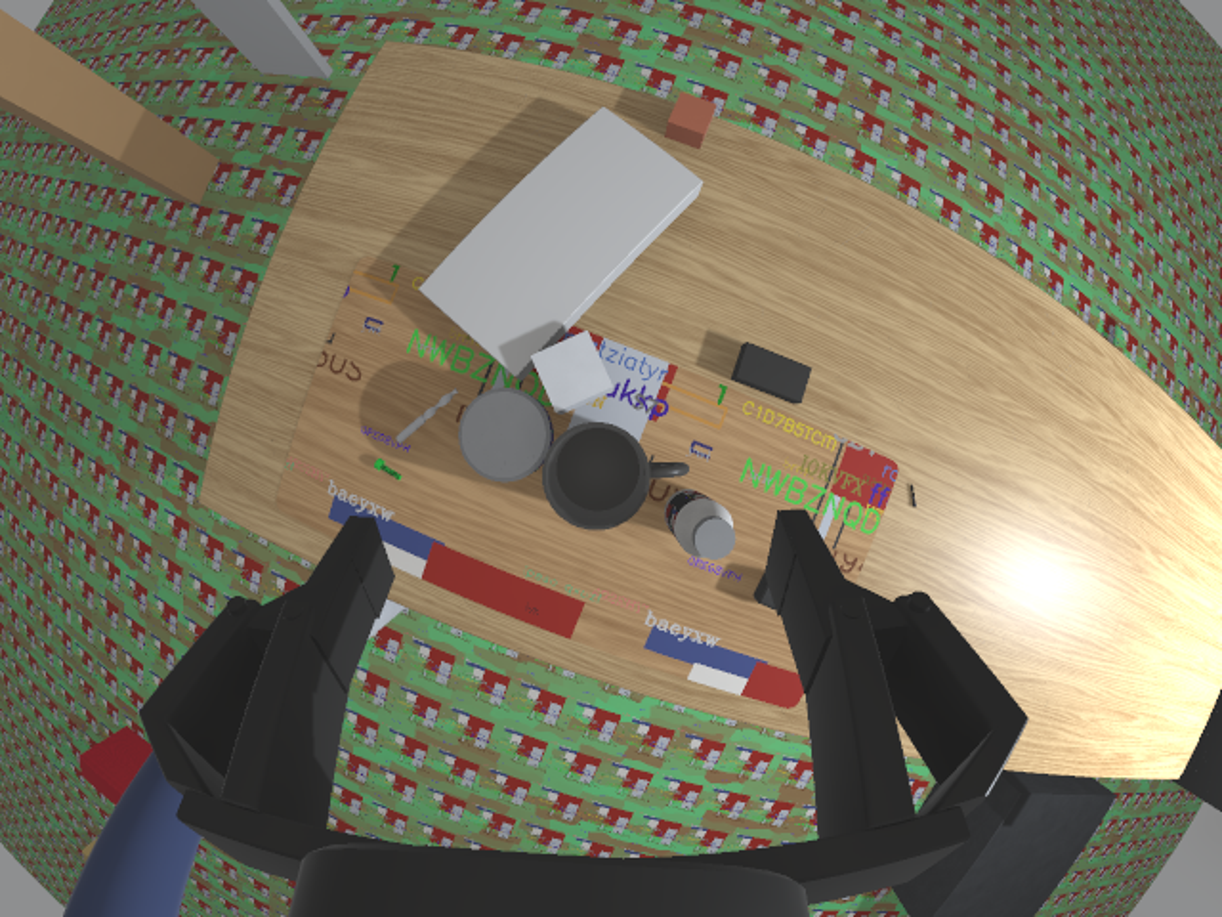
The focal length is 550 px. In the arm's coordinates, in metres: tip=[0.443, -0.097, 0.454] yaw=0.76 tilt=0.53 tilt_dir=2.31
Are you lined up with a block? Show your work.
Block: pixel (571, 373)
Where the gripper would land: (598, 464)
Error right in the picture: about -0.020 m
Error up in the picture: about 0.079 m
Picture right, in the arm's axes = (cos(yaw), sin(yaw)) = (cos(0.76), sin(0.76)) = (0.725, 0.689)
Picture up, in the arm's axes = (-sin(yaw), cos(yaw)) = (-0.689, 0.725)
Move = error right * picture right + error up * picture up = -0.020 * (0.725, 0.689) + 0.079 * (-0.689, 0.725) = (-0.069, 0.043) m
Goal = tip + move = (0.443, -0.097) + (-0.069, 0.043) = (0.374, -0.054) m
Length of the move = sqrt((-0.069)^2 + 0.043^2) = 0.081 m
Lined up (within 0.02 m)? 0.081 >= 0.02, so no
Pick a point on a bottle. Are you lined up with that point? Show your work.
Bottle: pixel (699, 524)
Where the gripper would land: (598, 464)
Error right in the picture: about 0.073 m
Error up in the picture: about -0.039 m
Picture right, in the arm's axes = (cos(yaw), sin(yaw)) = (cos(0.76), sin(0.76)) = (0.725, 0.689)
Picture up, in the arm's axes = (-sin(yaw), cos(yaw)) = (-0.689, 0.725)
Move = error right * picture right + error up * picture up = 0.073 * (0.725, 0.689) + (-0.039) * (-0.689, 0.725) = (0.080, 0.022) m
Goal = tip + move = (0.443, -0.097) + (0.080, 0.022) = (0.523, -0.075) m
Length of the move = sqrt(0.080^2 + 0.022^2) = 0.083 m
Lined up (within 0.02 m)? 0.083 >= 0.02, so no
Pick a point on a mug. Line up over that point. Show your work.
Mug: pixel (600, 476)
Where the gripper would land: (598, 464)
Error right in the picture: about 0.001 m
Error up in the picture: about -0.012 m
Picture right, in the arm's axes = (cos(yaw), sin(yaw)) = (cos(0.76), sin(0.76)) = (0.725, 0.689)
Picture up, in the arm's axes = (-sin(yaw), cos(yaw)) = (-0.689, 0.725)
Move = error right * picture right + error up * picture up = 0.001 * (0.725, 0.689) + (-0.012) * (-0.689, 0.725) = (0.009, -0.008) m
Goal = tip + move = (0.443, -0.097) + (0.009, -0.008) = (0.452, -0.105) m
Length of the move = sqrt(0.009^2 + (-0.008)^2) = 0.012 m
Lined up already (within 0.02 m)? 0.012 < 0.02, so yes
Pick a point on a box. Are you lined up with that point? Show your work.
Box: pixel (560, 239)
Where the gripper would land: (598, 464)
Error right in the picture: about -0.030 m
Error up in the picture: about 0.206 m
Picture right, in the arm's axes = (cos(yaw), sin(yaw)) = (cos(0.76), sin(0.76)) = (0.725, 0.689)
Picture up, in the arm's axes = (-sin(yaw), cos(yaw)) = (-0.689, 0.725)
Move = error right * picture right + error up * picture up = -0.030 * (0.725, 0.689) + 0.206 * (-0.689, 0.725) = (-0.164, 0.129) m
Goal = tip + move = (0.443, -0.097) + (-0.164, 0.129) = (0.279, 0.032) m
Length of the move = sqrt((-0.164)^2 + 0.129^2) = 0.209 m
Lined up (within 0.02 m)? 0.209 >= 0.02, so no
